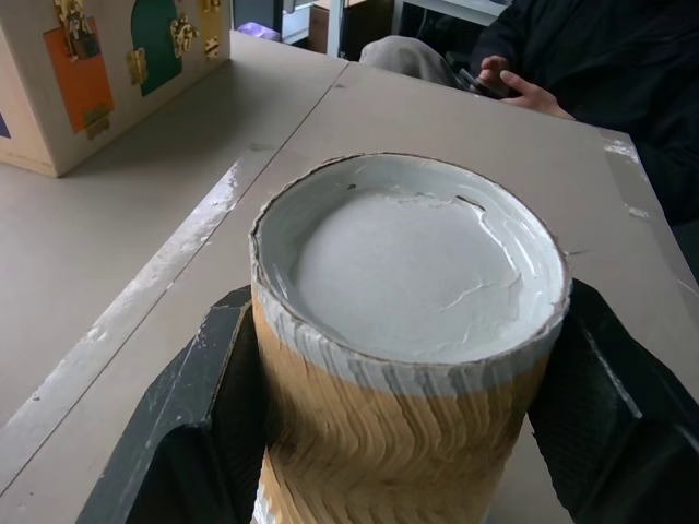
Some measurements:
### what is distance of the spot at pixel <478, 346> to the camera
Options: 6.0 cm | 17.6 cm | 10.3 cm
6.0 cm

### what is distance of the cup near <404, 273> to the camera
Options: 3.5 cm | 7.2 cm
7.2 cm

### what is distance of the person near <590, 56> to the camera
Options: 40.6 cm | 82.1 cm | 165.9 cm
82.1 cm

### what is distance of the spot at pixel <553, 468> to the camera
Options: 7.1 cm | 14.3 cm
7.1 cm

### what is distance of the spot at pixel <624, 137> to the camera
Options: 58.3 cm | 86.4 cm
58.3 cm

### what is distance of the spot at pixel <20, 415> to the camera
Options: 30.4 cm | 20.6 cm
20.6 cm

